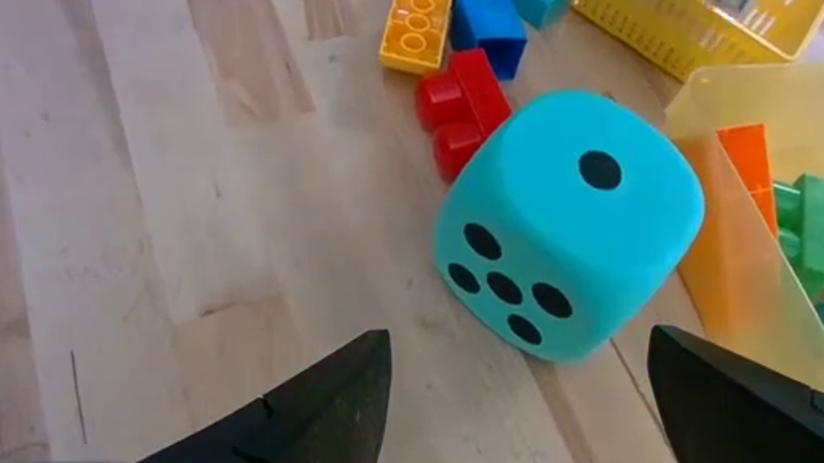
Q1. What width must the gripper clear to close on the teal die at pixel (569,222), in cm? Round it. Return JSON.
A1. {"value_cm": 8}

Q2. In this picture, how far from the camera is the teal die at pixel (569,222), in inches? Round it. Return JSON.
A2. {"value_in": 7}

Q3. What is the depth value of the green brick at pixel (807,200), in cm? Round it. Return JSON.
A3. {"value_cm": 27}

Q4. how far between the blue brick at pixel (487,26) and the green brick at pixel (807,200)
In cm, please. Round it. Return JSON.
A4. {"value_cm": 19}

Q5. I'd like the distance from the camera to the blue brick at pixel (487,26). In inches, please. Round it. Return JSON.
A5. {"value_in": 11}

